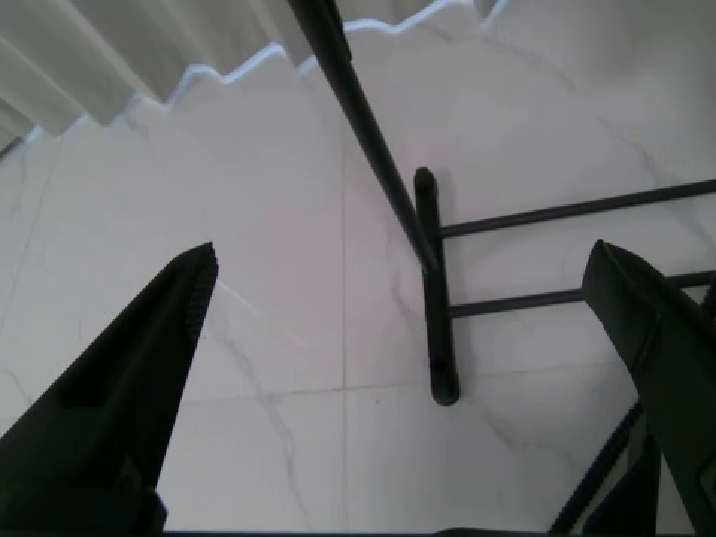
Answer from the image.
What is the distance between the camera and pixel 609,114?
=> About 82.0 cm.
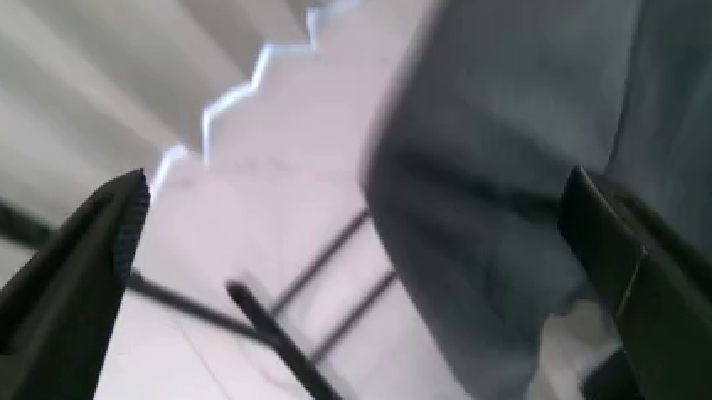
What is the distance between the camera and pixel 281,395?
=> About 106.4 cm.
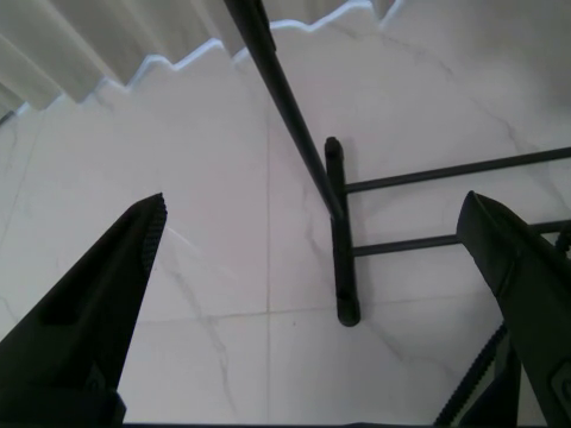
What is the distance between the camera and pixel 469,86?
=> About 84.9 cm.
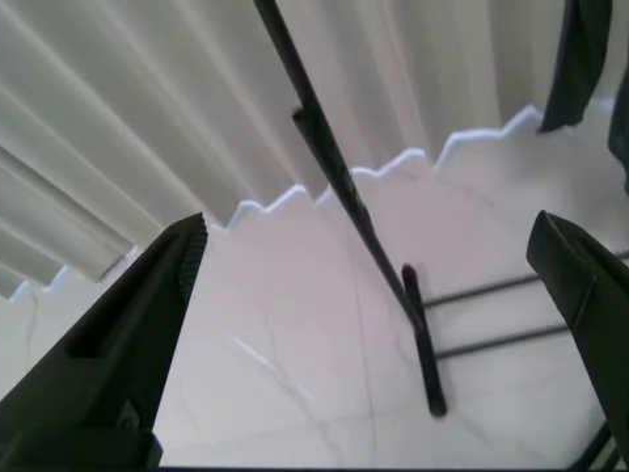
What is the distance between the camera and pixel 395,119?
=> About 129.0 cm.
